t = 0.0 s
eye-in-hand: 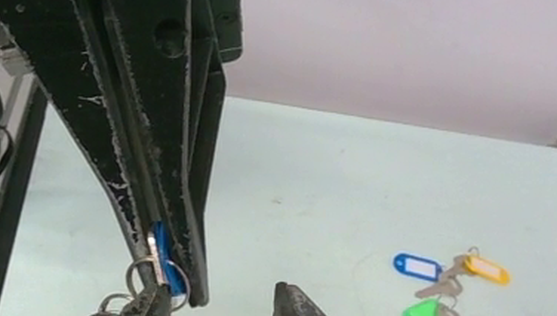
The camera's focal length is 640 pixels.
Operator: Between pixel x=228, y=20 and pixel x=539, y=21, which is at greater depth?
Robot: pixel x=539, y=21
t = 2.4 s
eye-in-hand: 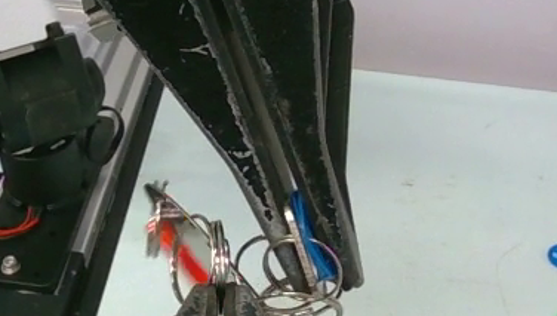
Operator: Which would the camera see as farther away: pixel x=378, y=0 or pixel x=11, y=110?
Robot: pixel x=378, y=0
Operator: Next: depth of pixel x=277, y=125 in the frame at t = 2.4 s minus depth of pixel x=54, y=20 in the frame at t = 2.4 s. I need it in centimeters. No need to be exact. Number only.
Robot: -29
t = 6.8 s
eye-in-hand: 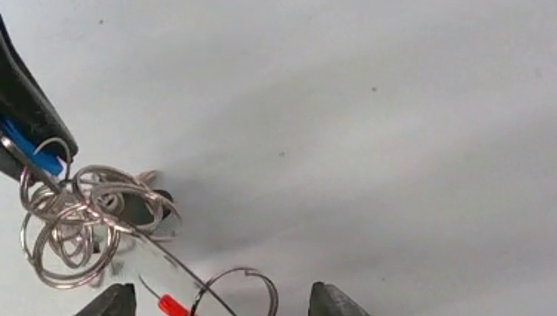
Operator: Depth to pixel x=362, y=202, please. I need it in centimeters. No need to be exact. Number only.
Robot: 30
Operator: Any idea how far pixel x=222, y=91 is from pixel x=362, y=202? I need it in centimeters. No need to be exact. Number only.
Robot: 9
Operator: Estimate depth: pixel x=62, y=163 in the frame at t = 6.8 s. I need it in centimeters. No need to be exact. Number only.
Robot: 15
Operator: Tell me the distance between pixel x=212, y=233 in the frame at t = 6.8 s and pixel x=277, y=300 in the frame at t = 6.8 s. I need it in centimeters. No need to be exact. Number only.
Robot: 4
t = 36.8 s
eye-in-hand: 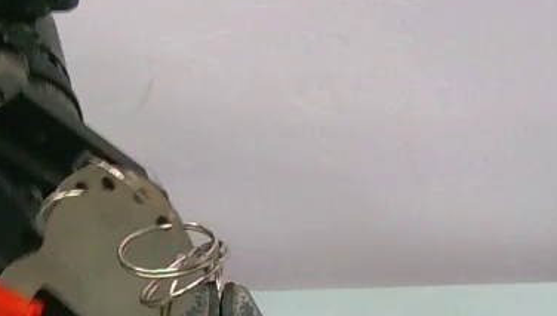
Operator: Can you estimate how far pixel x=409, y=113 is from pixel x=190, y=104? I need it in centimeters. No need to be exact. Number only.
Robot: 26
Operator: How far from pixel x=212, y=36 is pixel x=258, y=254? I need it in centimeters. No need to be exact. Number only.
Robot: 28
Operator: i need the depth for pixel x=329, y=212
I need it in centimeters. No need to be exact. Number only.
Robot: 81
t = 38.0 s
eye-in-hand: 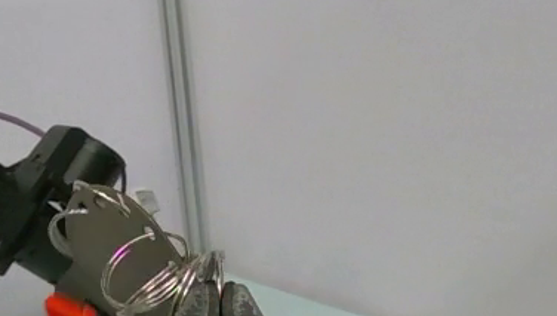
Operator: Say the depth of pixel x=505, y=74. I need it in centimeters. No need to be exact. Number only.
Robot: 68
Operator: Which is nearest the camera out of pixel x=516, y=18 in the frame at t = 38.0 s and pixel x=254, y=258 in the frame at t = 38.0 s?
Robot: pixel x=516, y=18 in the frame at t = 38.0 s
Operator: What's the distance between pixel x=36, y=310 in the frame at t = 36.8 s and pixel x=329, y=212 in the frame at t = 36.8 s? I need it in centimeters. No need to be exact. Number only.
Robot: 64
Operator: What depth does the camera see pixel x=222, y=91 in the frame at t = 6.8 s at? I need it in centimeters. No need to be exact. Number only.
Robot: 33
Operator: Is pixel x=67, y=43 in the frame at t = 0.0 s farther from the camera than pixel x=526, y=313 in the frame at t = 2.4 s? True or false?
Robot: false
